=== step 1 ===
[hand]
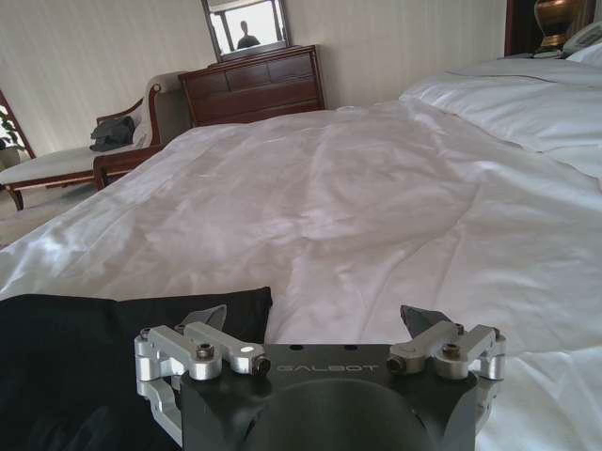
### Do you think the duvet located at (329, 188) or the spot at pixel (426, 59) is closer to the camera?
The duvet located at (329, 188)

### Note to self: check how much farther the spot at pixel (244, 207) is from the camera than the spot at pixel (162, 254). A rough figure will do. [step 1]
Approx. 100 mm

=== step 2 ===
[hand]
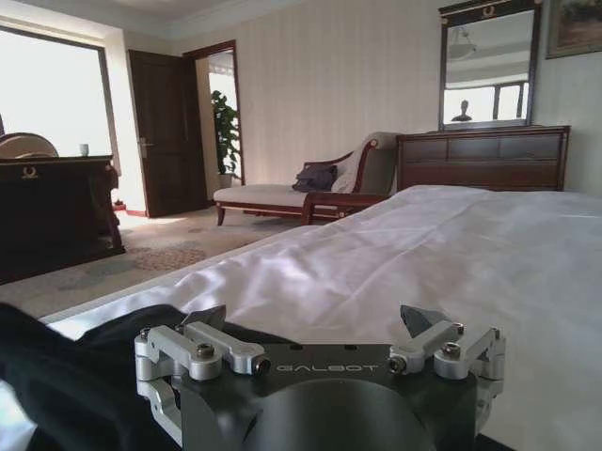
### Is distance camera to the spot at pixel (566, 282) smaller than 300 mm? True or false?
False

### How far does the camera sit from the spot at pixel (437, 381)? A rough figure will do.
Approx. 121 mm

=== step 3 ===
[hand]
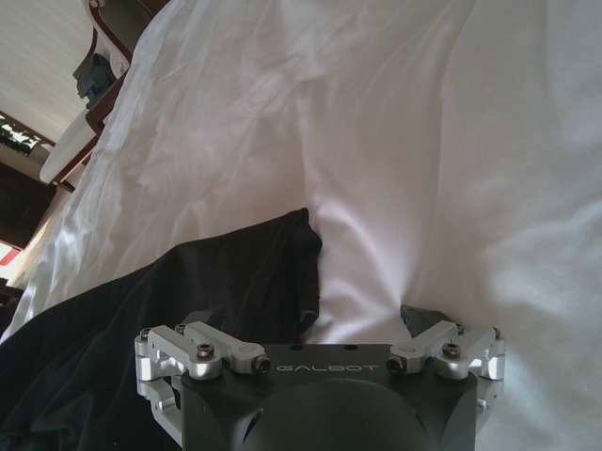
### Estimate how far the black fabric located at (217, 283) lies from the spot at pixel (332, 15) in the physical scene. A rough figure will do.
Approx. 332 mm

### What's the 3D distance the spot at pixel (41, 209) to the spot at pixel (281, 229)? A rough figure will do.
Approx. 5196 mm

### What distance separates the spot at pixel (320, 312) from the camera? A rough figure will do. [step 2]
Approx. 410 mm

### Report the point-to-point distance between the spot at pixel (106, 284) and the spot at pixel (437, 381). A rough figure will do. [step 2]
Approx. 2606 mm

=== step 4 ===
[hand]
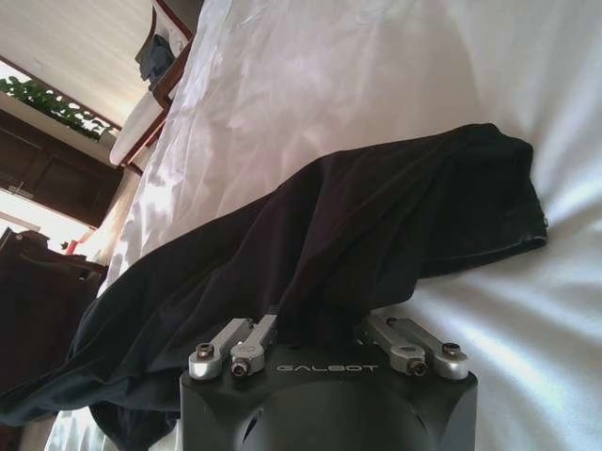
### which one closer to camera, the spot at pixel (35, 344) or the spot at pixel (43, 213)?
The spot at pixel (35, 344)

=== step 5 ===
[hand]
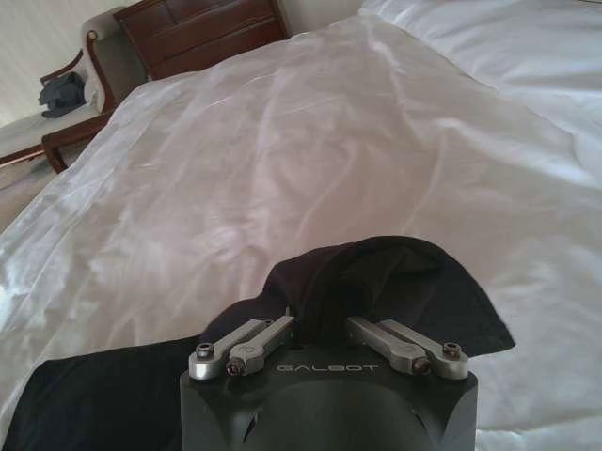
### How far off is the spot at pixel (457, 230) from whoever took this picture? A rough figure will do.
Approx. 415 mm

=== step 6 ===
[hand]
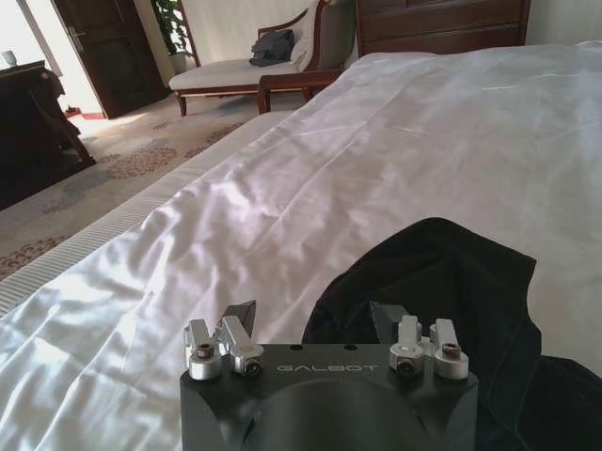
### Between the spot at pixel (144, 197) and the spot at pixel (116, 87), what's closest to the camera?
The spot at pixel (144, 197)

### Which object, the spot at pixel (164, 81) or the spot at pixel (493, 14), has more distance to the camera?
The spot at pixel (164, 81)

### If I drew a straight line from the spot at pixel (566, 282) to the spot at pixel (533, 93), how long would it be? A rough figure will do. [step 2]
Approx. 2971 mm

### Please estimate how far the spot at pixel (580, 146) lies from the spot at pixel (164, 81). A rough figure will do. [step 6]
Approx. 5142 mm

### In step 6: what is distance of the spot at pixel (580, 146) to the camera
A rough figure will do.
Approx. 573 mm

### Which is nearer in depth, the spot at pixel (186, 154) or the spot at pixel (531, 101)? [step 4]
The spot at pixel (531, 101)

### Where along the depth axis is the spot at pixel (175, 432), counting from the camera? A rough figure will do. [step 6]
Approx. 312 mm

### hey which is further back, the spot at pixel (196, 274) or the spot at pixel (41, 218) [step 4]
The spot at pixel (41, 218)

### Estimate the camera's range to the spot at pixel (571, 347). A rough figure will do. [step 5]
Approx. 287 mm

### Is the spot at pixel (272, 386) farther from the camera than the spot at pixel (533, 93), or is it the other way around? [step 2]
The spot at pixel (533, 93)

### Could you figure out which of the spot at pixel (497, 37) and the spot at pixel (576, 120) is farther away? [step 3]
The spot at pixel (497, 37)

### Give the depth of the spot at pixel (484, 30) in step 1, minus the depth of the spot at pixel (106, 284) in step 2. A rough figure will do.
707 mm

